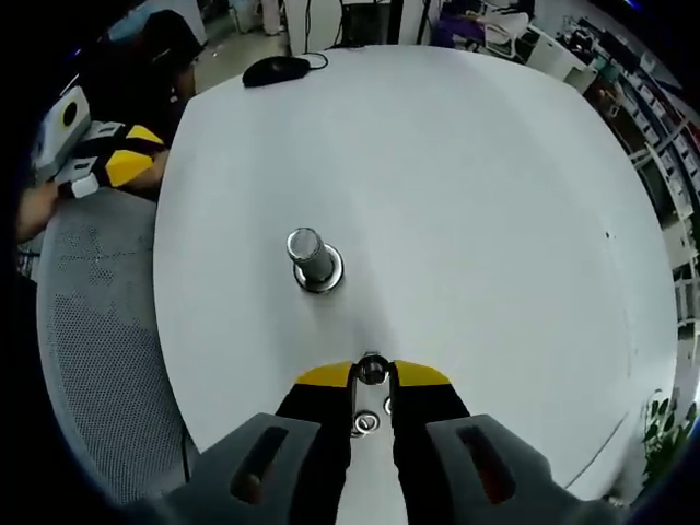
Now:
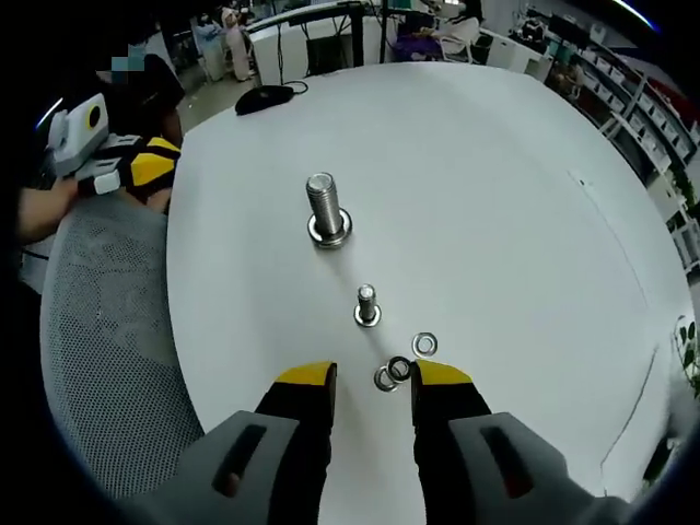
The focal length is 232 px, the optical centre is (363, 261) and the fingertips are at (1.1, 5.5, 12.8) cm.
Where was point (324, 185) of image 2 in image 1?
[306, 252]
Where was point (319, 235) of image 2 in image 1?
[306, 280]
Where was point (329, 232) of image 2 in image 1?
[317, 280]
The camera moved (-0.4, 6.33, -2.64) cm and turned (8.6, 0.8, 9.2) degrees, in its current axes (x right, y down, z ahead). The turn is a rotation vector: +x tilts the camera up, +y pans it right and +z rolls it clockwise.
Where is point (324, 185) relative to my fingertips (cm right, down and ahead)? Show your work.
Same point in image 1: (306, 252)
Lens distortion: small
Corrected for the turn = (306, 252) rotated by (-8.6, -0.8, -9.2) degrees = (304, 296)
Parallax in y = 296 - 185 = 111 px
Pixels from centre = 296 - 261 = 35 px
Depth = (focal length * move down - pixels from centre * move ahead) / parallax = (232 * 6.33 - 35 * (-2.64)) / 111 = (1468.56 - (-92.4)) / 111 = 1560.96 / 111 = 14.1 cm
Right of the camera: about -2.5 cm
Down from the camera: about -4.9 cm
Offset = (right, down, depth) - fingertips = (-2.5, -4.9, 14.1) - (1.1, 5.5, 12.8) = (-3.6, -10.4, 1.3) cm
Between the fingers? no
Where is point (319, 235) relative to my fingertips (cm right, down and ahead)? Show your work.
Same point in image 1: (306, 280)
Lens distortion: small
Corrected for the turn = (306, 280) rotated by (-8.6, -0.8, -9.2) degrees = (308, 325)
Parallax in y = 325 - 235 = 90 px
Pixels from centre = 325 - 261 = 64 px
Depth = (focal length * move down - pixels from centre * move ahead) / parallax = (232 * 6.33 - 64 * (-2.64)) / 90 = (1468.56 - (-168.96)) / 90 = 1637.52 / 90 = 18.2 cm
Right of the camera = (x - centre x) * depth / focal length = (319 - 363) * 18.2 / 232 = -3.5 cm
Down from the camera = (y - centre y) * depth / focal length = (235 - 261) * 18.2 / 232 = -2.0 cm
Offset = (right, down, depth) - fingertips = (-3.5, -2.0, 18.2) - (1.1, 5.5, 12.8) = (-4.6, -7.5, 5.4) cm
Between the fingers? no
